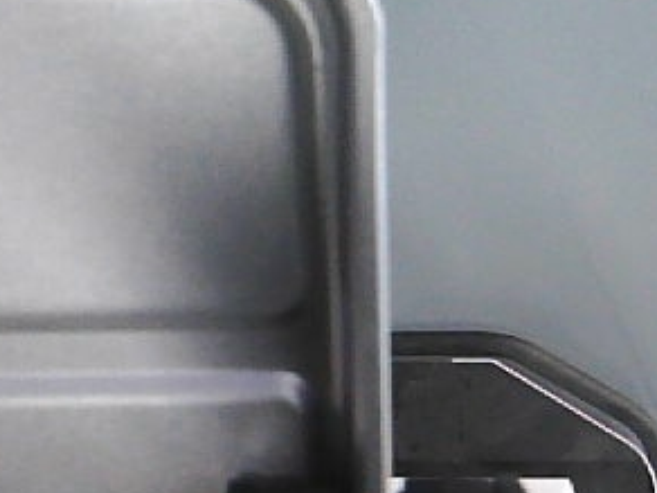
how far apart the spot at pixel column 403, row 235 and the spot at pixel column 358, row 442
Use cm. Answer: 95 cm.
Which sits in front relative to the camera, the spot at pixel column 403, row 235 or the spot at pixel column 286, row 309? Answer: The spot at pixel column 286, row 309.
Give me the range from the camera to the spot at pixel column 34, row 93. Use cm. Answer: 12 cm.
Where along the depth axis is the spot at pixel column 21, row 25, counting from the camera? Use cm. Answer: 12 cm.
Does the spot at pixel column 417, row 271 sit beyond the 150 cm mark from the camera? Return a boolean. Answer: False
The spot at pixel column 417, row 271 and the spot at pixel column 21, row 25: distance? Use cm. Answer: 97 cm.
